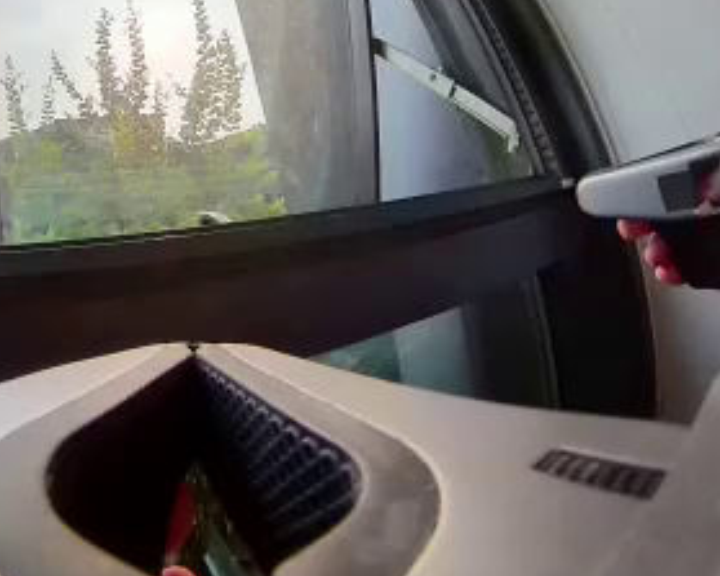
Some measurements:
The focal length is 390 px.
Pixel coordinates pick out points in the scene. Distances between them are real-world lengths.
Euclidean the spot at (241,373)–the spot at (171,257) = 15.2cm
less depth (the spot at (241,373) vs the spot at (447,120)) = the spot at (241,373)
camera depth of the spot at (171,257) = 21.8cm
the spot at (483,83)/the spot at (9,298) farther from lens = the spot at (483,83)
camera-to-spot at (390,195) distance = 75.9cm
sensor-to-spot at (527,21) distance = 47.2cm
